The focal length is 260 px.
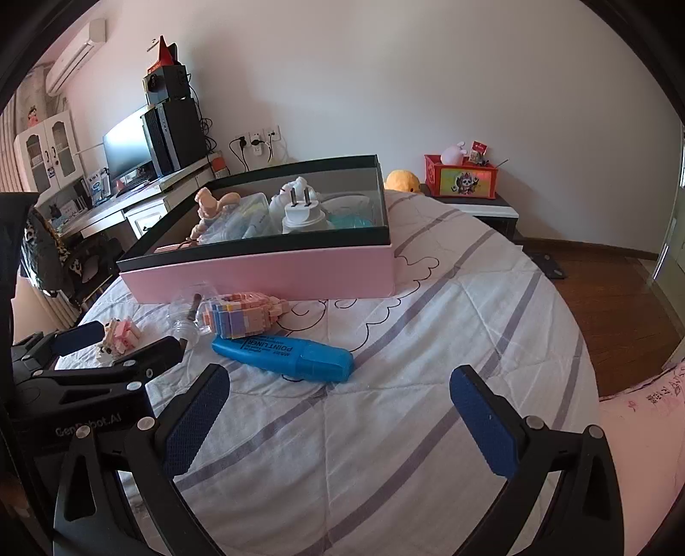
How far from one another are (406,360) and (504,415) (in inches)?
3.45

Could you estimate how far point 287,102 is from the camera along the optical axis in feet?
3.439

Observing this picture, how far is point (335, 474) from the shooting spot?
0.353ft

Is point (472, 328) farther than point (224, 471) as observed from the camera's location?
Yes

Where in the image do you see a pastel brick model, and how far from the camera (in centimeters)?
[244, 314], 16.4 centimeters

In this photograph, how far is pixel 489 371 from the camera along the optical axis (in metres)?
0.135

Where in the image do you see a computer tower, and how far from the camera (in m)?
(171, 133), 0.871 m

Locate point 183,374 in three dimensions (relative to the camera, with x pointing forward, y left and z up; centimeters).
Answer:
(16.5, 11.4, -6.0)

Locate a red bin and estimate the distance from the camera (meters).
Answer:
[460, 178], 1.023 meters

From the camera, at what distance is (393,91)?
0.968 meters

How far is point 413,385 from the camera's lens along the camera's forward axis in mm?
139

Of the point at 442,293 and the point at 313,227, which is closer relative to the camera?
the point at 442,293

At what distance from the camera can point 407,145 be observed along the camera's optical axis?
45.06 inches

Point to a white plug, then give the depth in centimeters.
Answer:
(300, 210), 21.0 centimeters

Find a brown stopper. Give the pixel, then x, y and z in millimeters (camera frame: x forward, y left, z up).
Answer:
(189, 317), at (196, 124, -20)

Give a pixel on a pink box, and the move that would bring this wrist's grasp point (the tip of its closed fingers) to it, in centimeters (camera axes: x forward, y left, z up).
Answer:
[266,274], offset (6.7, 5.5, 5.1)

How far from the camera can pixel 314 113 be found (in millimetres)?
1082

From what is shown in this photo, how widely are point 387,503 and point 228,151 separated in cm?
156.0

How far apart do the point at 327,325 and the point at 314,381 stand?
47mm

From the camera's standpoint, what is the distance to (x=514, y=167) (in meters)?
1.094

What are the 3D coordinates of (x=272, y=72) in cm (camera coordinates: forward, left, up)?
(93.8, 32.1, 109.1)

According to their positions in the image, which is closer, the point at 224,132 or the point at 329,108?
the point at 329,108

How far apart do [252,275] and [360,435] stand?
139mm
